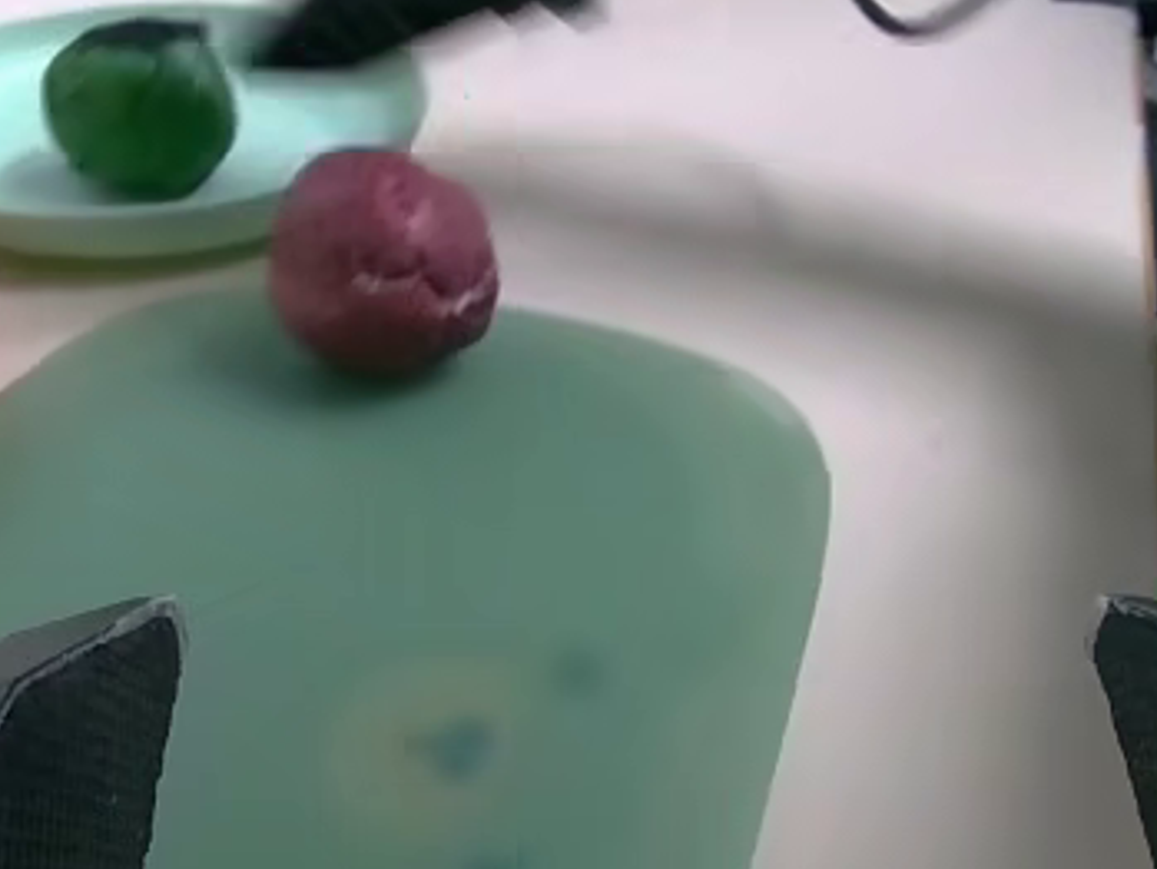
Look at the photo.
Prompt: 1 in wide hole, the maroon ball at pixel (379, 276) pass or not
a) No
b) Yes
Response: a

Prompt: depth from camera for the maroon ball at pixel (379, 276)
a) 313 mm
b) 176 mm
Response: a

